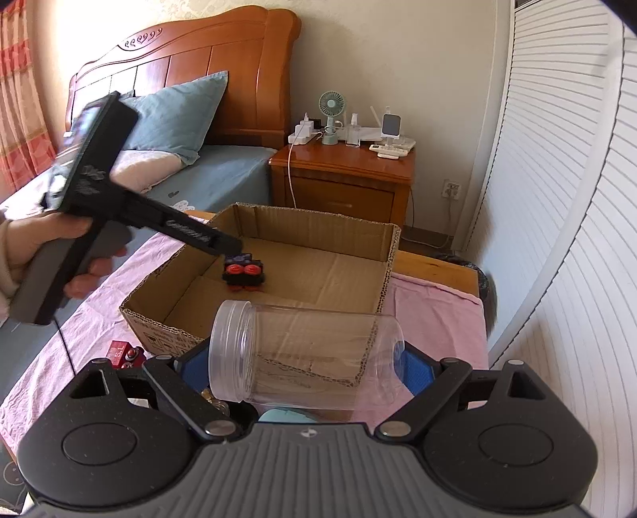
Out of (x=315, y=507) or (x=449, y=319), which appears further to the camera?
(x=449, y=319)

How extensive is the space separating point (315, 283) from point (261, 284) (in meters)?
0.07

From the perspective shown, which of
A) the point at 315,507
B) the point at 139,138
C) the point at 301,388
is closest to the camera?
the point at 315,507

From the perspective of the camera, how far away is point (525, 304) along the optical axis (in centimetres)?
49.6

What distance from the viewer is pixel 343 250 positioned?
421 millimetres

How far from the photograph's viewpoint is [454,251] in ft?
4.30

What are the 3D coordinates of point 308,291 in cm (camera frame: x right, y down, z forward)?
(-0.1, 2.2, 36.6)

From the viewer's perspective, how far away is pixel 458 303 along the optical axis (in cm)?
36.0

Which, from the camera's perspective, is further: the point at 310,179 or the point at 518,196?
the point at 310,179

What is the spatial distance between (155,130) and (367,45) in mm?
872

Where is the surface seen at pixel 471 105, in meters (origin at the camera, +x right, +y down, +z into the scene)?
(0.635, -0.660, 0.898)

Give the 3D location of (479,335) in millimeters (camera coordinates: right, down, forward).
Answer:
(212, 77, 321)

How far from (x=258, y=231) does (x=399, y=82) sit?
3.102 feet

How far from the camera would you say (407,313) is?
1.156 ft

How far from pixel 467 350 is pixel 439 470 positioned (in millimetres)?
312

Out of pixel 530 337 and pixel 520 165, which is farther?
pixel 520 165

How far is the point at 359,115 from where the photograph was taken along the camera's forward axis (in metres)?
1.07

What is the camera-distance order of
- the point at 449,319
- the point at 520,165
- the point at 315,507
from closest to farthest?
the point at 315,507 < the point at 449,319 < the point at 520,165

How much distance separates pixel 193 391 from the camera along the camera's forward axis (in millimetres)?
71

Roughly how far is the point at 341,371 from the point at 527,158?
870mm

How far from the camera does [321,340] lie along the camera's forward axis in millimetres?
114

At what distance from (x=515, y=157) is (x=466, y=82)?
39.1 cm

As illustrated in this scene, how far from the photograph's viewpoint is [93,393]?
68 millimetres
